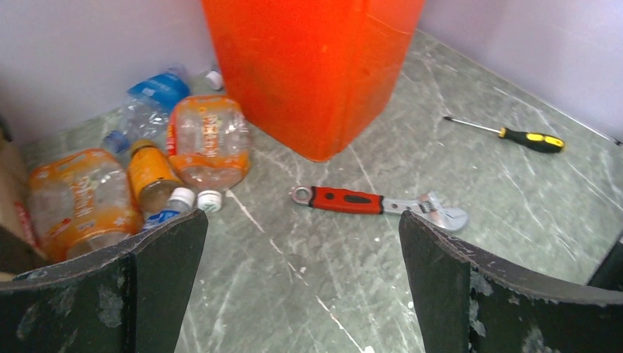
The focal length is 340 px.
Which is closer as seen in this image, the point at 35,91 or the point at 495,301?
the point at 495,301

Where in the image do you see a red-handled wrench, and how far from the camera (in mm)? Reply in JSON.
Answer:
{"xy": [375, 203], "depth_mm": 486}

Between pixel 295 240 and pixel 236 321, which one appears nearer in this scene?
pixel 236 321

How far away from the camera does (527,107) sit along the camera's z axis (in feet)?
2.131

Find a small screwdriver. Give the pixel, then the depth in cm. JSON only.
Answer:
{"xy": [515, 135], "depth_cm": 57.7}

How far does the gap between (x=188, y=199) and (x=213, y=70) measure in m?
0.337

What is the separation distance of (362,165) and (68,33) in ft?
1.589

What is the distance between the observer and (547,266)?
1.483 feet

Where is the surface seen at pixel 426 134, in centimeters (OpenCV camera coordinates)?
(20.6, -7.5, 59.5)

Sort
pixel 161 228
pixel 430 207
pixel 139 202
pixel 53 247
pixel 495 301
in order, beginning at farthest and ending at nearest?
pixel 430 207 > pixel 139 202 > pixel 53 247 > pixel 161 228 > pixel 495 301

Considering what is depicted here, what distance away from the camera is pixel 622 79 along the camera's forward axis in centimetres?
59.0

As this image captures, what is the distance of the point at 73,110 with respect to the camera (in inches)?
22.12

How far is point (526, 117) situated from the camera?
0.633m

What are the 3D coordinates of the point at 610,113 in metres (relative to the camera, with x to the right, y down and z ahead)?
(0.573, -0.121, 0.628)

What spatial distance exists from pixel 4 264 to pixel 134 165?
0.249 metres

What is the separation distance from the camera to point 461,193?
1.706 ft

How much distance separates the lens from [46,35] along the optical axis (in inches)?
18.82

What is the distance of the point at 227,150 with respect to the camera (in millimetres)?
501

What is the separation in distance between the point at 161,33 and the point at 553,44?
738mm
